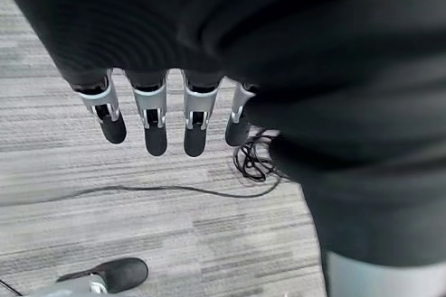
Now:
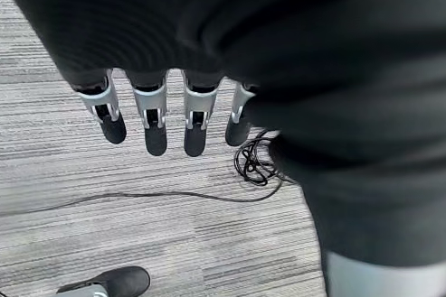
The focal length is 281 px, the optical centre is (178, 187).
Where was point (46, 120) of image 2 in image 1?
[49, 114]
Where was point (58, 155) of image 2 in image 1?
[60, 148]
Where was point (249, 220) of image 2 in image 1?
[247, 215]
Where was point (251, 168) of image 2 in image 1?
[250, 164]
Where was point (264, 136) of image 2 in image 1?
[264, 134]
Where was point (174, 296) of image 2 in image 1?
[171, 288]
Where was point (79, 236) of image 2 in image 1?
[79, 227]
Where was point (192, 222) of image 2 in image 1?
[191, 216]
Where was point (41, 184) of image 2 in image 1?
[43, 176]
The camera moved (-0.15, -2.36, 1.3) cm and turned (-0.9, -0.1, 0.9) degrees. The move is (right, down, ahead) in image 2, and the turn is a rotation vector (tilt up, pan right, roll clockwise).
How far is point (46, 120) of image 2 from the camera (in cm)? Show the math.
Match in image 1: (49, 114)
Lens distortion: small
Corrected for the turn = (49, 114) rotated by (0.9, 0.1, -0.9) degrees = (48, 111)
Disparity in y = 111 − 120 = -9 px, too small to triangulate
Estimated depth ≈ 62.3 cm
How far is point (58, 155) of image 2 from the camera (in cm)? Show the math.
Match in image 1: (60, 148)
Lens distortion: small
Corrected for the turn = (60, 148) rotated by (0.9, 0.1, -0.9) degrees = (60, 145)
Disparity in y = 145 − 155 = -10 px
Pixels from centre = 145 − 187 = -42 px
Depth = (focal length × move down − pixels from centre × move ahead) ÷ disparity = (281 × (-2.36) − (-42) × 1.3) ÷ (-10) = (-663.16 − (-54.6)) ÷ (-10) = -608.56 ÷ (-10) = 60.9 cm
